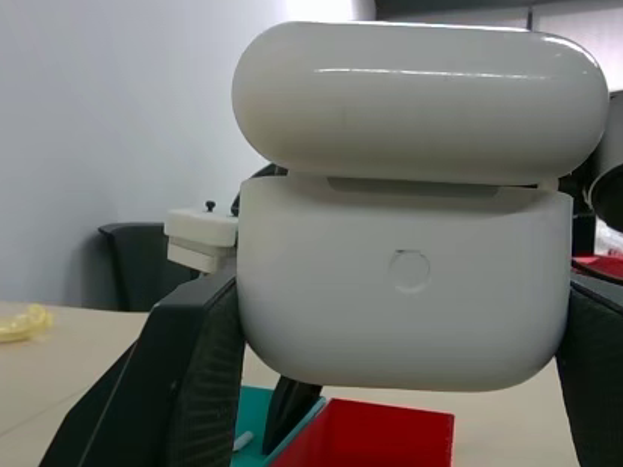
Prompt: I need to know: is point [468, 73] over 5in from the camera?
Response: no

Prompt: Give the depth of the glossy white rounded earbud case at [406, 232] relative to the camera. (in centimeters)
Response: 9cm

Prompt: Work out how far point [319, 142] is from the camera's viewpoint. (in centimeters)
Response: 8cm

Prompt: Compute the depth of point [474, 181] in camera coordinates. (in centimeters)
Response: 8cm

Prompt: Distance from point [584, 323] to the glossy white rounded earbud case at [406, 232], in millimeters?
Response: 30mm

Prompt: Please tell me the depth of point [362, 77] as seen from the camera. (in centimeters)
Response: 8cm

